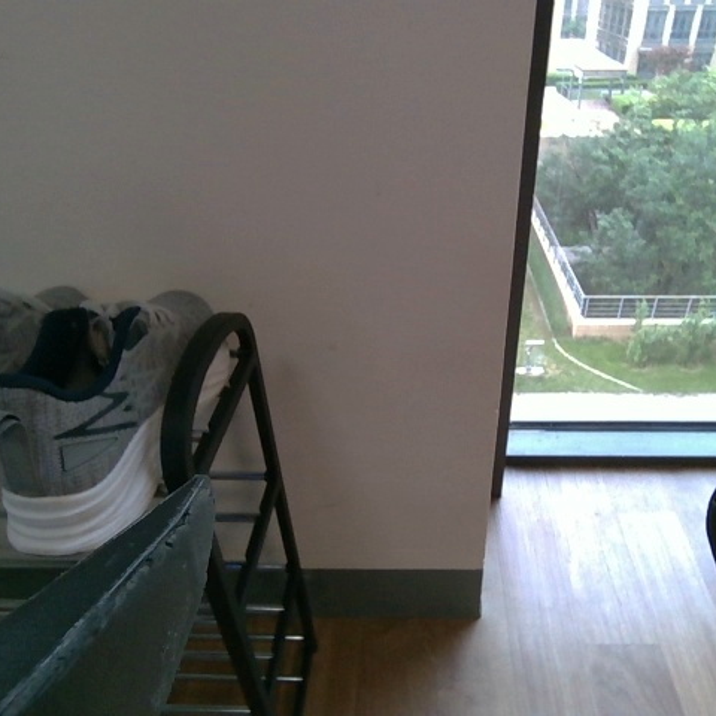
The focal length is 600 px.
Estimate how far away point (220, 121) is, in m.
0.468
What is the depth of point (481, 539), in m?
0.746
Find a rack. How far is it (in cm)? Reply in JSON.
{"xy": [242, 671], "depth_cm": 46.4}
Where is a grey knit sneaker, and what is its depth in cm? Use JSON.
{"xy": [73, 421], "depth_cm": 34.2}
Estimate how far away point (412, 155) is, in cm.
48.2
